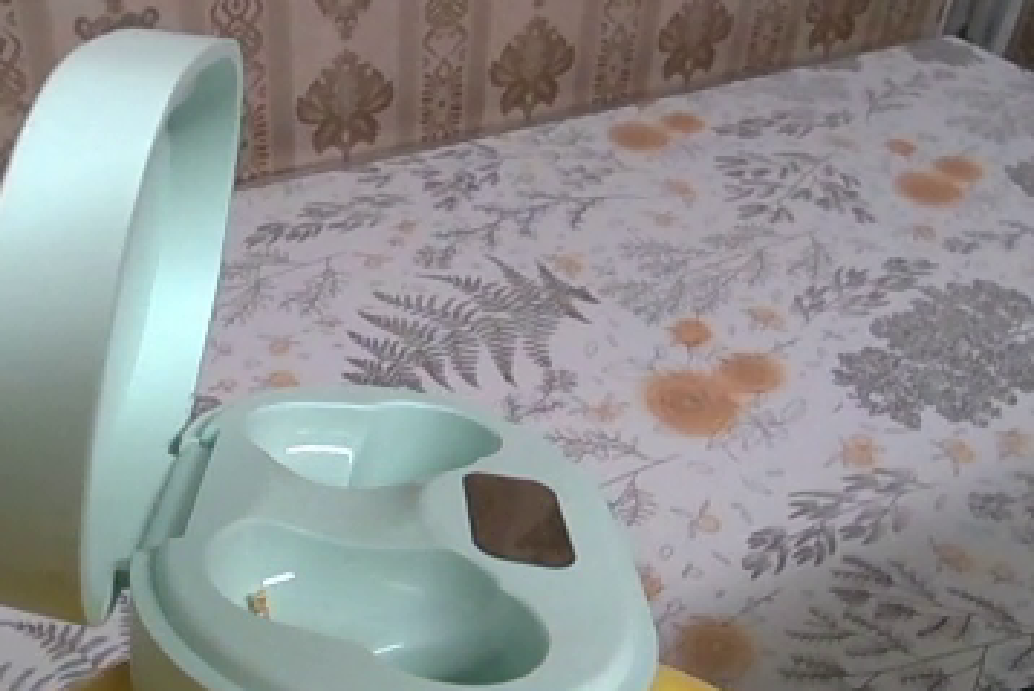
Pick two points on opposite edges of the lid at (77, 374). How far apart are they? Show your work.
Real size ≈ 4.3 cm
Edge pixels: (31, 609), (146, 34)
Size in the image = √((146 - 31)² + (609 - 34)²) = 586 px
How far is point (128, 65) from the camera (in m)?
0.079
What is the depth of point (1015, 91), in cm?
81.7
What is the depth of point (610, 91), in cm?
82.4
